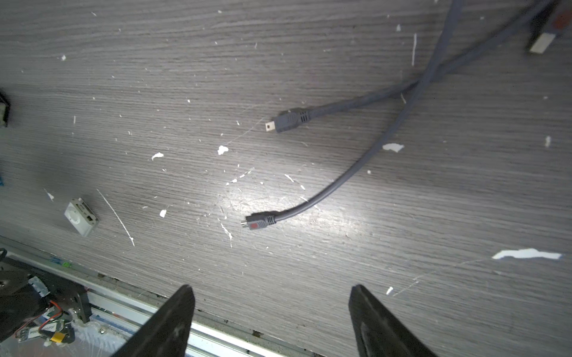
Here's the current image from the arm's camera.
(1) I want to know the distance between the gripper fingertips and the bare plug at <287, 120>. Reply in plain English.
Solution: Something like 10.9 centimeters.
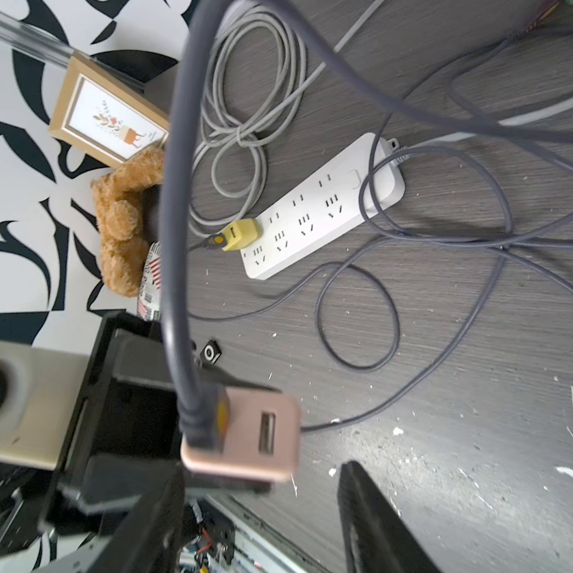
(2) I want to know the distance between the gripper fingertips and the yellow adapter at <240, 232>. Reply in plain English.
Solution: Something like 34.5 centimeters.
